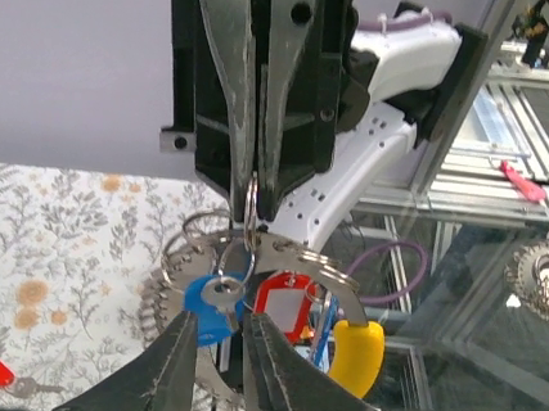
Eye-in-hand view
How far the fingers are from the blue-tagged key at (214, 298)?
0.012 m
